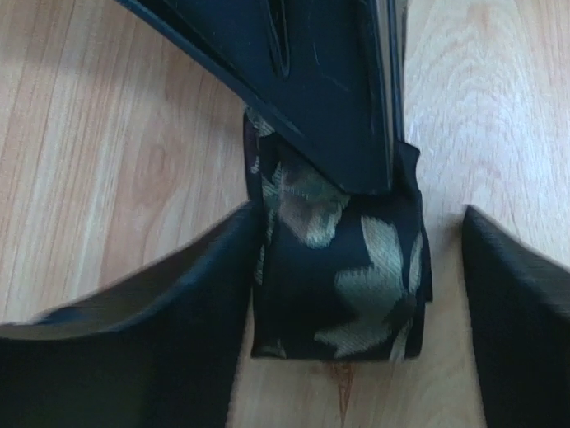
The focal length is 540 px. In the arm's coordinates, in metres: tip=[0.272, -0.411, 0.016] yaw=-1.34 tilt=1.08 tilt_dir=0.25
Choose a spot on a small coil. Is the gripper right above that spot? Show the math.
Small coil: at (342, 278)
Going straight down, the gripper lands at: (358, 221)
Error right in the image ≈ -0.002 m
Error up in the image ≈ -0.015 m
Image right, in the arm's axes = (cos(yaw), sin(yaw)) = (cos(-1.34), sin(-1.34)) = (0.229, -0.973)
Image up, in the arm's axes = (-sin(yaw), cos(yaw)) = (0.973, 0.229)
Move = error right * image right + error up * image up = -0.002 * (0.229, -0.973) + (-0.015) * (0.973, 0.229) = (-0.015, -0.001) m
New position = tip + move = (0.272, -0.411) + (-0.015, -0.001) = (0.257, -0.412) m
Distance to move = sqrt((-0.015)^2 + (-0.001)^2) = 0.015 m
Lined up (within 0.02 m)? 0.015 < 0.02, so yes
